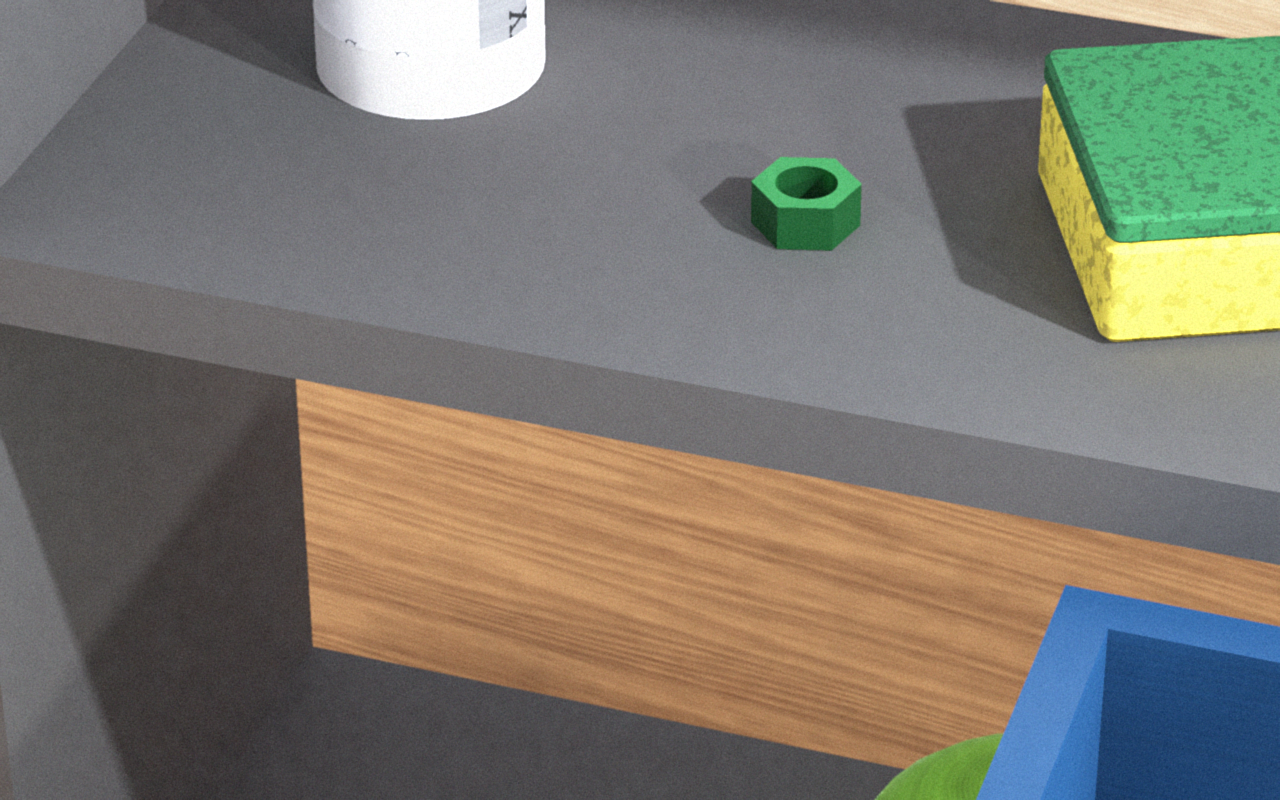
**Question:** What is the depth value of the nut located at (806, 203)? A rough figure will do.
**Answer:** 82 centimetres

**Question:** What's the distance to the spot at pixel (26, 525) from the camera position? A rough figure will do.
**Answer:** 89 centimetres

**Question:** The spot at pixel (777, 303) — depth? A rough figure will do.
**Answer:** 81 centimetres

